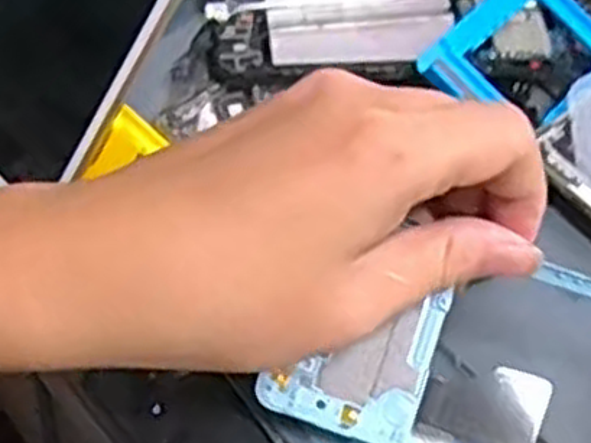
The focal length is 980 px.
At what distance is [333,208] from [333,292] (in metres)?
0.024

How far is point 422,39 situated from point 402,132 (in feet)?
0.645

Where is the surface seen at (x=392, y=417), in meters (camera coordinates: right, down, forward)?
(0.031, 0.062, 0.310)

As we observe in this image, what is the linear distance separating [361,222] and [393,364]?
2.81 inches

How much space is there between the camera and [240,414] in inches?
12.60

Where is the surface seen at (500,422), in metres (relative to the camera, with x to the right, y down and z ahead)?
(0.065, 0.063, 0.309)

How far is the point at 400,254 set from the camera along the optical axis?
285 mm

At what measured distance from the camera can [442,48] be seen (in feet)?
1.429

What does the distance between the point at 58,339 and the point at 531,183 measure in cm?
14.6

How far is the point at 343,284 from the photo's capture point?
0.879 ft

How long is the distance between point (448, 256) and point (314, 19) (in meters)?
0.189

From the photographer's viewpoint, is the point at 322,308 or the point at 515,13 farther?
the point at 515,13

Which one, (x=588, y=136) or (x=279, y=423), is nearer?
(x=279, y=423)

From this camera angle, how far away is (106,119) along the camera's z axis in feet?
1.127

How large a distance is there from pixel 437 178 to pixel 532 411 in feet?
0.301

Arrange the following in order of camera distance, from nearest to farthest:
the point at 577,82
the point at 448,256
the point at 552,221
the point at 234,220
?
the point at 234,220, the point at 448,256, the point at 552,221, the point at 577,82

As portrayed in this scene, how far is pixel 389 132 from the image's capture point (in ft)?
0.849

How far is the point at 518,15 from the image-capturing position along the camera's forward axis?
1.478 ft

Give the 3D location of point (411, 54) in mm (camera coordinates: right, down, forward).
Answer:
(52, -75, 439)

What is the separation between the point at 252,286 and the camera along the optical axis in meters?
0.254

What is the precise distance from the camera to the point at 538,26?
450 mm

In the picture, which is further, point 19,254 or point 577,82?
point 577,82

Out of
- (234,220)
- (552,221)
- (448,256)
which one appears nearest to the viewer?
(234,220)
